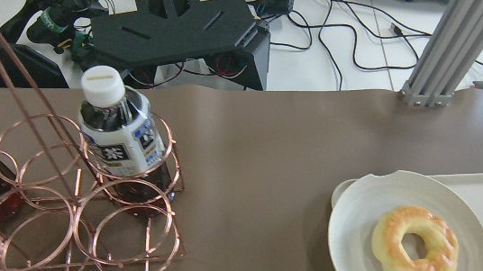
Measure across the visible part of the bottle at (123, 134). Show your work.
True size ≈ 5.9 cm
Edges: (89, 146), (154, 124)
Apparent size = √((154 - 89)² + (146 - 124)²) = 69 px
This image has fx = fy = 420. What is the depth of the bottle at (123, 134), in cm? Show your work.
Distance from the camera = focal length · true size / apparent size = 420 · 5.9 / 69 = 35.9 cm
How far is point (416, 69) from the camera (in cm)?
58.4
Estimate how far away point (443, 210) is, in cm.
53.1
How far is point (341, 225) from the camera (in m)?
0.496
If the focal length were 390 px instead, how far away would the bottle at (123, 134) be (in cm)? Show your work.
Distance from the camera = focal length · true size / apparent size = 390 · 5.9 / 69 = 33.3 cm
